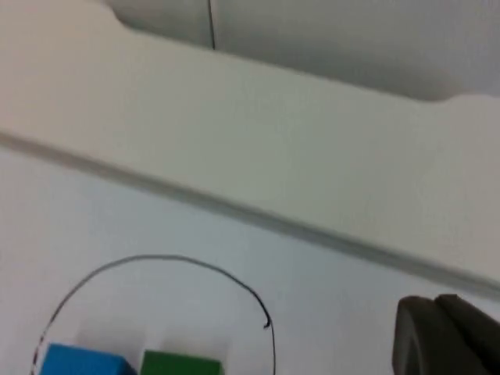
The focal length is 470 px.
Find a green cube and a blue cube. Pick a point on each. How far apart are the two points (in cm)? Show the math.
Green cube: at (157, 363), depth ≈ 30.9 cm
Blue cube: at (65, 359), depth ≈ 31.2 cm
Difference in the image plane ≈ 6.0 cm
Depth difference = 31.2 - 30.9 = 0.3 cm
Straight-line distance = √(difference in the image plane² + depth difference²) = √(6.0² + 0.3²) = 6.0 cm
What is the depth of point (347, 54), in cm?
51.0
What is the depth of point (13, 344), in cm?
36.8
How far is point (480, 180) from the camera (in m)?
0.443
